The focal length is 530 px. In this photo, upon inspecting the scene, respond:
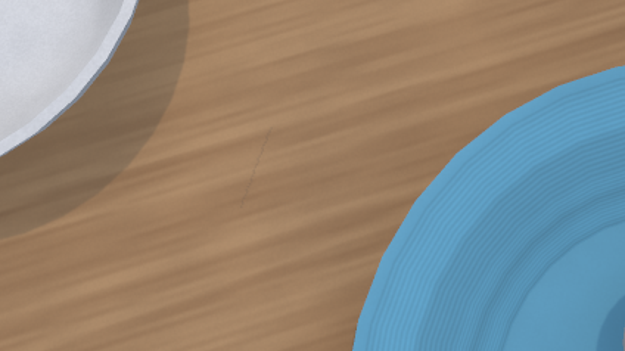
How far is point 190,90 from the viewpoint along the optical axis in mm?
166

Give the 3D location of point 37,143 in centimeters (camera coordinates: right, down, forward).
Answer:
(-8.5, -1.0, 16.6)

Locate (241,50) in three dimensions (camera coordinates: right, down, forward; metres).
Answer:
(-0.023, -0.040, 0.167)

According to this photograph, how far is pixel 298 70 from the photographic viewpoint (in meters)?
0.165

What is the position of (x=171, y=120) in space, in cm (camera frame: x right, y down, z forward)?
(-4.4, -1.7, 16.5)

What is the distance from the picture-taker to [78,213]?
0.534 feet

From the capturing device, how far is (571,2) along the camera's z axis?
0.540 feet

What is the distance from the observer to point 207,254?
0.160 m

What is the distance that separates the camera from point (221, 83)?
0.544ft

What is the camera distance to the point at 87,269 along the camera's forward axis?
16.1 centimetres

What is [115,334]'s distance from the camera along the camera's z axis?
0.520ft

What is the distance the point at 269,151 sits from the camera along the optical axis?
0.163m
